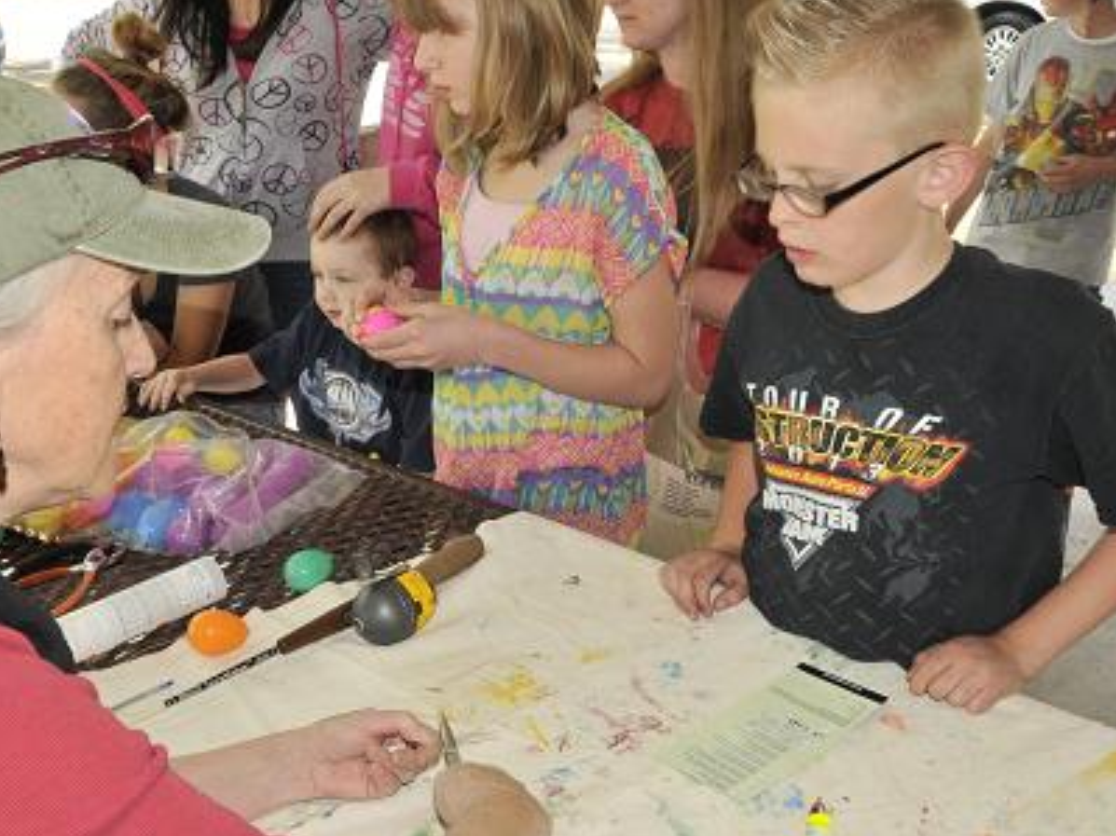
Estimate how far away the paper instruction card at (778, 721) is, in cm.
138.2
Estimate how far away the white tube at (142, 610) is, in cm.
164.3
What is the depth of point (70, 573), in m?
1.771
